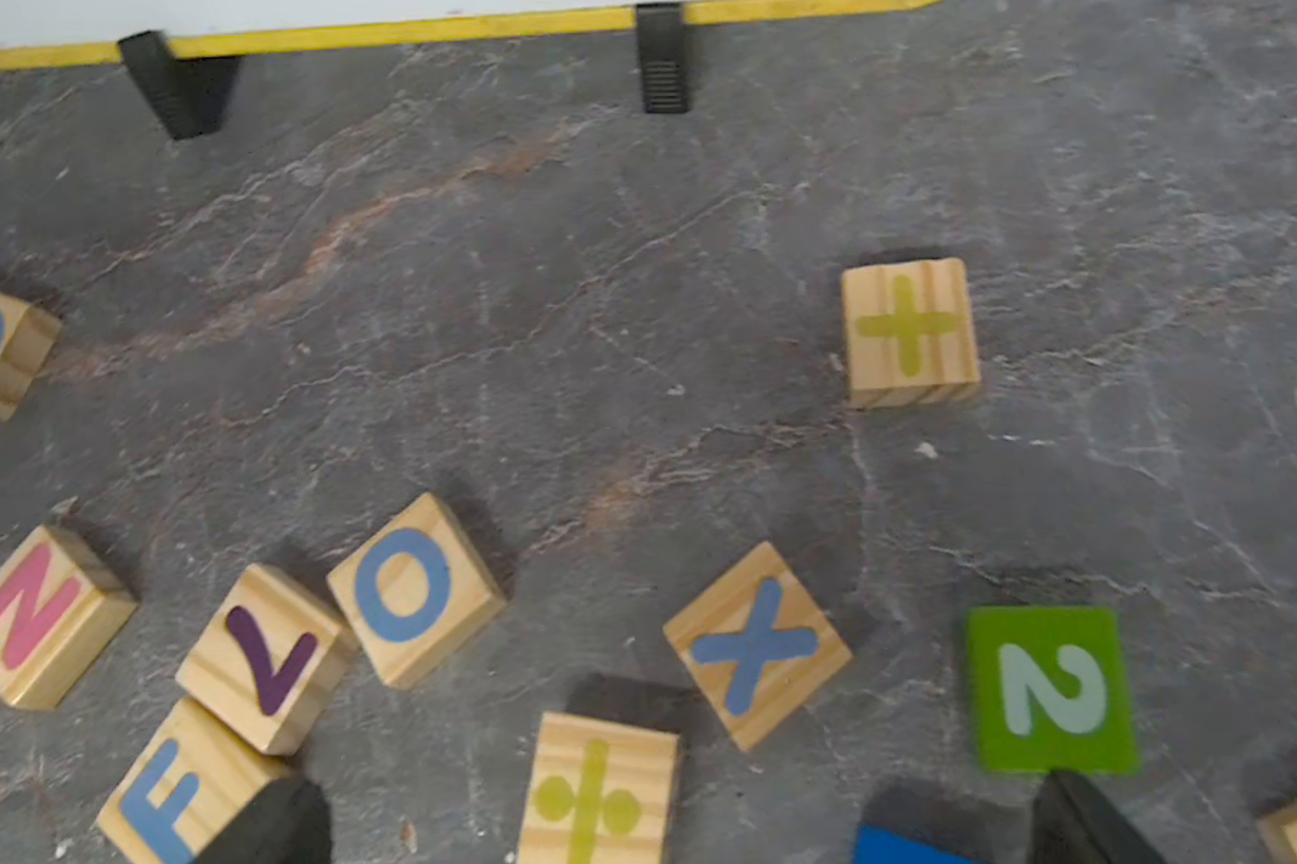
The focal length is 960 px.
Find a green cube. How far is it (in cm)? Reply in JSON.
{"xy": [1052, 704], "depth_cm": 19.3}
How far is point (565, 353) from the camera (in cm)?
25.7
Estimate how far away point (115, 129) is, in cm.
31.1
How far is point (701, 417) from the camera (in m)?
0.244
